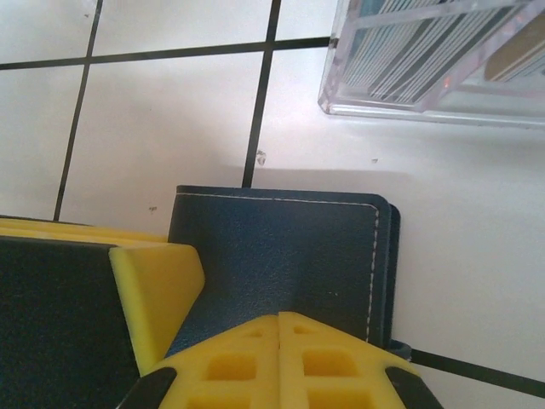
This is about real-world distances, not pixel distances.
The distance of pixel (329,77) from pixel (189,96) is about 0.067 metres.
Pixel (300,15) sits 0.126 metres from the camera.
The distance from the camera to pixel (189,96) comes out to 0.141 metres.
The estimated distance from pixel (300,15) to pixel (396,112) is 0.055 metres.
